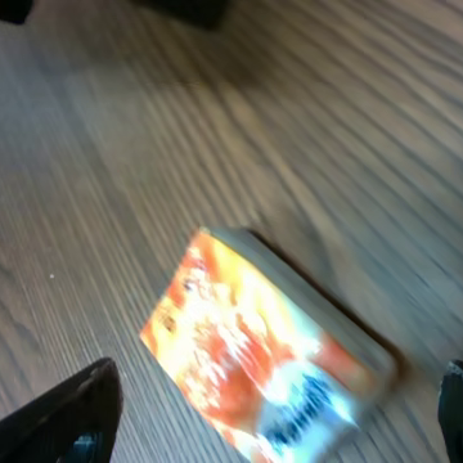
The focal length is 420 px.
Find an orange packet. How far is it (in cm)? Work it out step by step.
Pixel: (279, 371)
Endpoints: (172, 279), (347, 431)
Apparent size = √((347 - 172)² + (431 - 279)²) = 232 px
Real size ≈ 7.3 cm
Distance = focal length · real size / apparent size = 420 · 7.3 / 232 = 13.2 cm
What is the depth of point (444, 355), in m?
0.130
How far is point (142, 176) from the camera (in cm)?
19.4
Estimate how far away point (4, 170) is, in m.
0.246
